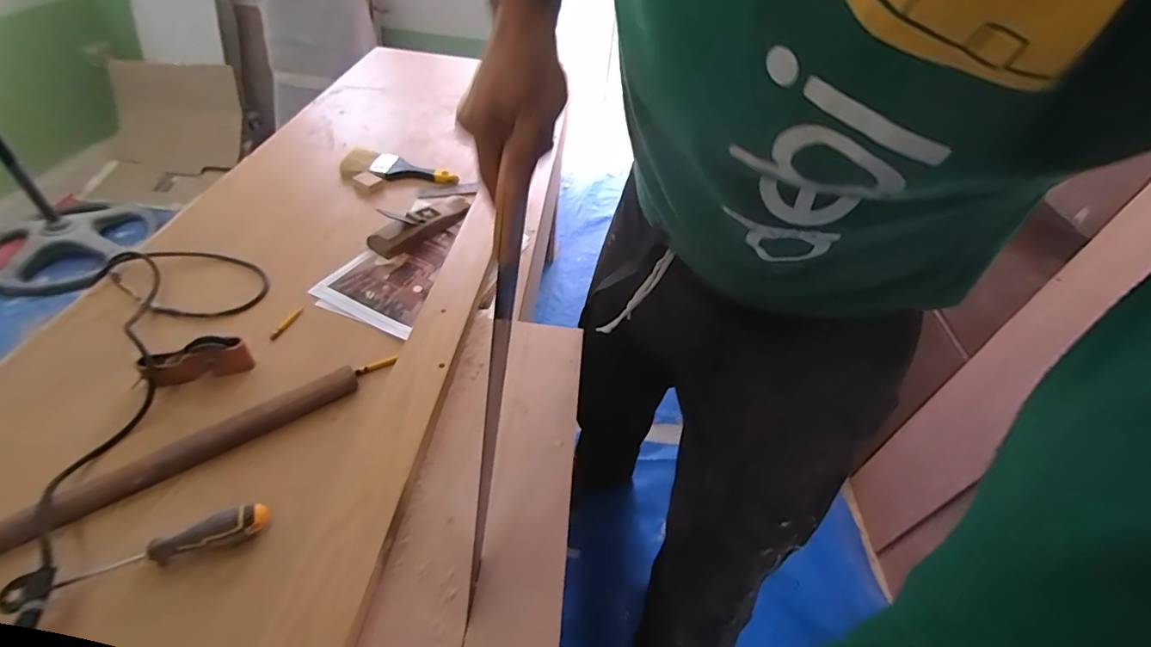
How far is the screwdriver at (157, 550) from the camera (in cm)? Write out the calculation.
Edges: (54, 583), (268, 521)
Real span parallel to the image plane ≈ 20.5 cm
Span in pixels = √((268 - 54)² + (583 - 521)²) = 223 px
Focal length ≈ 490 px
Depth = focal length × real span / span in pixels = 490 × 20.5 / 223 = 45.0 cm
